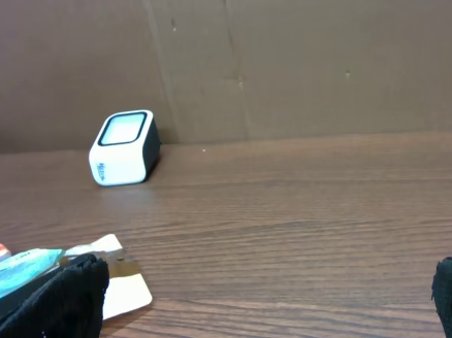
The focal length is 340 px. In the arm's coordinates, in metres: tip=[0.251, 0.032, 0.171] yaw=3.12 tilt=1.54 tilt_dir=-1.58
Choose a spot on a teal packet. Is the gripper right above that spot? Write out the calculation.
Teal packet: pixel (9, 274)
Where the gripper would land: below the picture
Offset right in the picture ≈ -0.271 m
Offset up in the picture ≈ 0.155 m
Picture right, in the arm's axes = (cos(yaw), sin(yaw)) = (cos(3.12), sin(3.12)) = (-1.000, 0.022)
Picture up, in the arm's axes = (-sin(yaw), cos(yaw)) = (-0.022, -1.000)
Move = offset right * picture right + offset up * picture up = -0.271 * (-1.000, 0.022) + 0.155 * (-0.022, -1.000) = (0.268, -0.161) m
Target = tip + move = (0.251, 0.032) + (0.268, -0.161) = (0.519, -0.129) m
Length of the move = sqrt(0.268^2 + (-0.161)^2) = 0.313 m
Lined up (within 0.02 m)? 0.313 >= 0.02, so no
